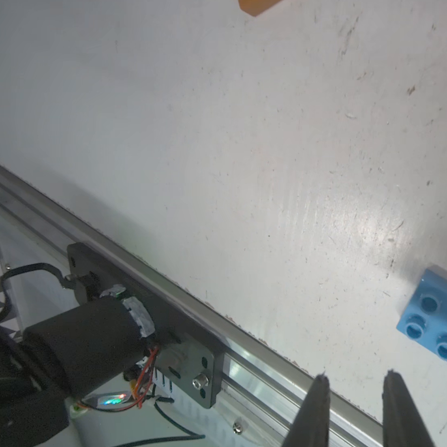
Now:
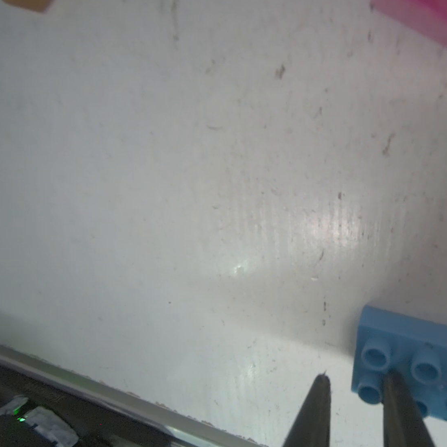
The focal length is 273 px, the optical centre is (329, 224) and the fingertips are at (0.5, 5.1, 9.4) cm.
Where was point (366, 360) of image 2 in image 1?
[420, 305]
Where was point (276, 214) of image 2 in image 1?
[376, 186]
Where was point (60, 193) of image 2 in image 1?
[215, 137]
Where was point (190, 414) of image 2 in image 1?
[251, 331]
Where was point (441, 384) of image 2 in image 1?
out of view
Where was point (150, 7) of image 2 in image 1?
[332, 30]
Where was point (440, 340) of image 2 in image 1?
out of view
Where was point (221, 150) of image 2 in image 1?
[349, 132]
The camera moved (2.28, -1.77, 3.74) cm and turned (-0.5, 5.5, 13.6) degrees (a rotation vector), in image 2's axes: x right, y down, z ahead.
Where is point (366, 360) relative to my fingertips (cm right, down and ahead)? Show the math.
In image 1: (420, 305)
Lens distortion: small
Corrected for the turn = (420, 305) rotated by (0.5, -5.5, -13.6) degrees = (407, 280)
Shift in y = 280 - 360 = -80 px
Pixels from centre = 280 - 224 = 56 px
Depth = (focal length · move down - pixels from centre · move ahead) / shift = (273 · (-1.77) - 56 · 3.74) / (-80) = (-483.21 - 209.44) / (-80) = -692.65 / (-80) = 8.7 cm
Right of the camera ≈ 1.2 cm
Down from the camera ≈ 4.0 cm
From the fingertips = (right, down, depth) - fingertips = (1.2, 4.0, 8.7) - (0.5, 5.1, 9.4) = (0.7, -1.1, -0.7) cm
Between the fingers? maybe
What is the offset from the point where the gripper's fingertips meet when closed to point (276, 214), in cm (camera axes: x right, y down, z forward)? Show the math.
In image 1: (376, 186)
Lens distortion: small
Corrected for the turn = (376, 186) rotated by (0.5, -5.5, -13.6) degrees = (339, 177)
Shift in x = 339 - 276 = 63 px
Pixels from centre = 339 - 329 = 10 px
Depth = (focal length · move right - pixels from centre · move ahead) / shift = (273 · 2.28 - 10 · 3.74) / 63 = (622.44 - 37.4) / 63 = 585.04 / 63 = 9.3 cm
Right of the camera = (x - centre x) · depth / focal length = (276 - 329) · 9.3 / 273 = -1.8 cm
Down from the camera = (y - centre y) · depth / focal length = (214 - 224) · 9.3 / 273 = -0.3 cm
From the fingertips = (right, down, depth) - fingertips = (-1.8, -0.3, 9.3) - (0.5, 5.1, 9.4) = (-2.3, -5.4, -0.1) cm
Between the fingers? no
